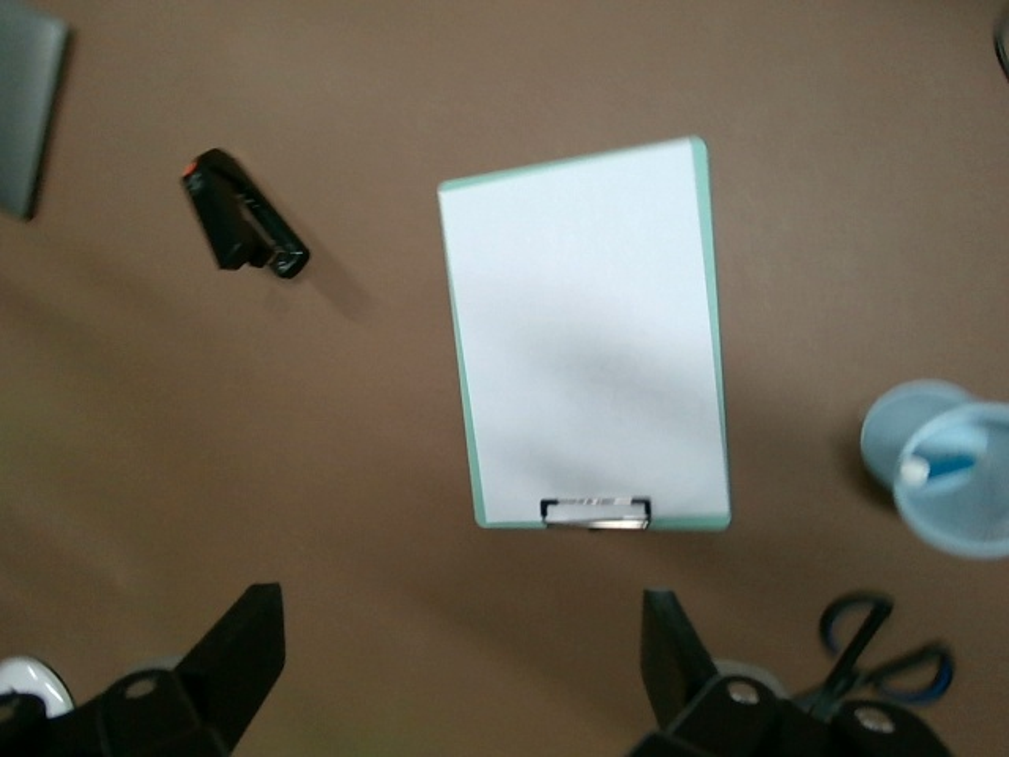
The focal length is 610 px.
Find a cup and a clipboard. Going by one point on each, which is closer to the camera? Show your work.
Cup: pixel (957, 488), depth ≈ 43.6 cm
Clipboard: pixel (579, 259), depth ≈ 50.2 cm
Compare the depths: 43.6 < 50.2
Answer: cup
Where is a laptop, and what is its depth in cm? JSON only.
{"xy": [33, 38], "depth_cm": 62.6}
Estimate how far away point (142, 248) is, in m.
0.634
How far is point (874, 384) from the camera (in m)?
0.452
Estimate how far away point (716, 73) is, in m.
0.455
